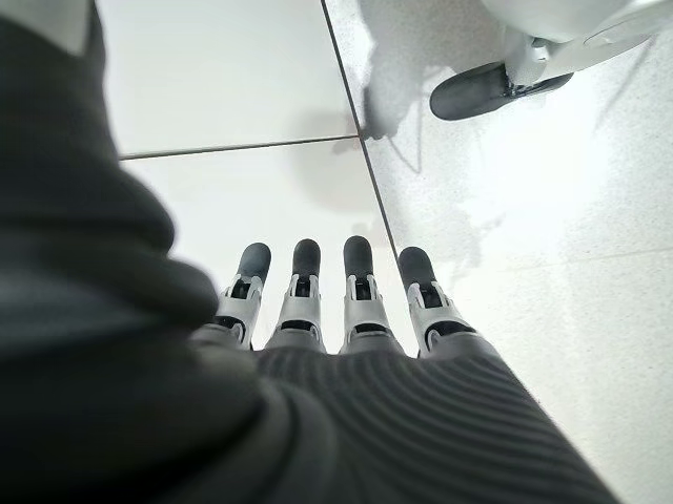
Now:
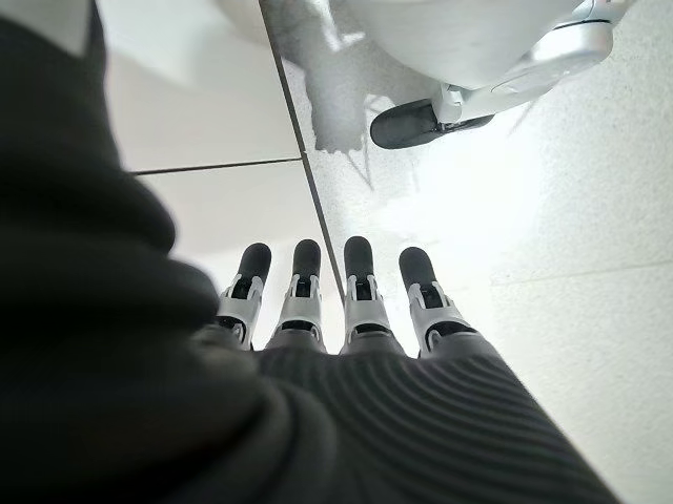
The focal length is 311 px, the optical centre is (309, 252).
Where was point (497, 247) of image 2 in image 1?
[576, 220]
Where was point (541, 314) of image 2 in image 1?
[625, 294]
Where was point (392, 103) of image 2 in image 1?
[454, 70]
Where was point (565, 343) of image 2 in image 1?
[652, 326]
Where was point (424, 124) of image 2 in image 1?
[491, 90]
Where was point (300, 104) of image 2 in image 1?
[355, 81]
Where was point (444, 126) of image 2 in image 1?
[515, 90]
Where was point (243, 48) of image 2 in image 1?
[301, 28]
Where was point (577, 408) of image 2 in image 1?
[662, 396]
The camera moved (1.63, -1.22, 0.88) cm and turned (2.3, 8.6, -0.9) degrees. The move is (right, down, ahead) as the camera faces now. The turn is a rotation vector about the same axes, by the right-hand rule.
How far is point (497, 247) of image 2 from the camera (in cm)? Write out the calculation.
Same point in image 1: (576, 220)
Lens distortion: small
With the camera's turn undone = (576, 220) rotated by (-2.3, -8.6, 0.9) degrees = (503, 239)
Shift in y = 239 - 247 = -8 px, too small to triangulate
Depth by eye ≈ 50.7 cm
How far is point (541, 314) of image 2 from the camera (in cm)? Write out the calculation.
Same point in image 1: (625, 294)
Lens distortion: small
With the camera's turn undone = (625, 294) rotated by (-2.3, -8.6, 0.9) degrees = (543, 305)
Shift in y = 305 - 314 = -9 px, too small to triangulate
Depth by eye ≈ 51.3 cm
